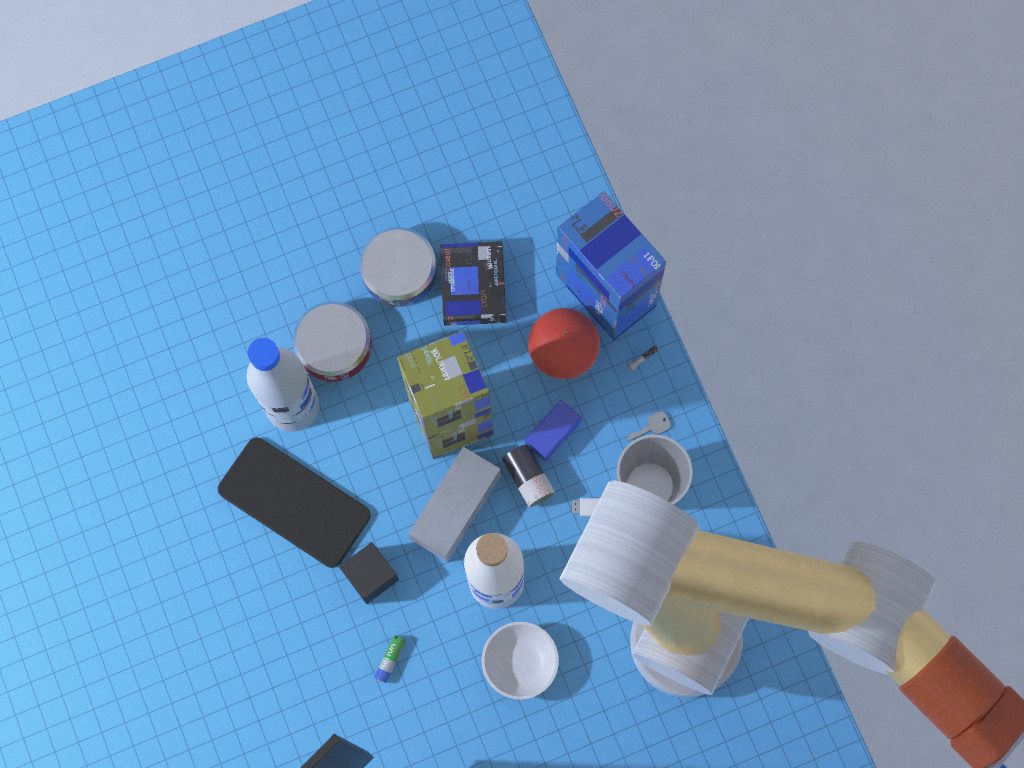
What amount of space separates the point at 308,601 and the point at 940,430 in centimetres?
118.6

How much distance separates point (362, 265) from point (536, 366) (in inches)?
8.86

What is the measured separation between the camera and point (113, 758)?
77.73 inches

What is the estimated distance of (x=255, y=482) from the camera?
2035 millimetres

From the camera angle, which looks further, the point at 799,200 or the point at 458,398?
the point at 799,200

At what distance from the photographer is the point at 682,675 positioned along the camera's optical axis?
1.851 metres

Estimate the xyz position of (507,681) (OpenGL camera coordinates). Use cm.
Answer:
(-0.5, -31.7, -198.3)

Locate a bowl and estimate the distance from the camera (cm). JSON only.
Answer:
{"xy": [520, 660], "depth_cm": 199.0}

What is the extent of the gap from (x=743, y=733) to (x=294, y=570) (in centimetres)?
51.3

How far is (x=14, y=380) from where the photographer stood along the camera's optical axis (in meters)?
2.075

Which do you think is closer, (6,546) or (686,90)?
(6,546)

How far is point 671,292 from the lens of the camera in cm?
286.2

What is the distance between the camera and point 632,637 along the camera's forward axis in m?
1.967

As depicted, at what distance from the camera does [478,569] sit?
6.060 ft

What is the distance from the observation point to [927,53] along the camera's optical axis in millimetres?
2951

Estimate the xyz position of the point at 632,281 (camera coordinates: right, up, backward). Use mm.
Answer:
(124, 106, -1917)

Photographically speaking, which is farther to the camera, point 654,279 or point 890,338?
point 890,338

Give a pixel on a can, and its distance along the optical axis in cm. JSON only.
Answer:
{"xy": [332, 341], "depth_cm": 204.5}

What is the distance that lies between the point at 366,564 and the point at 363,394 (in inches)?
7.94
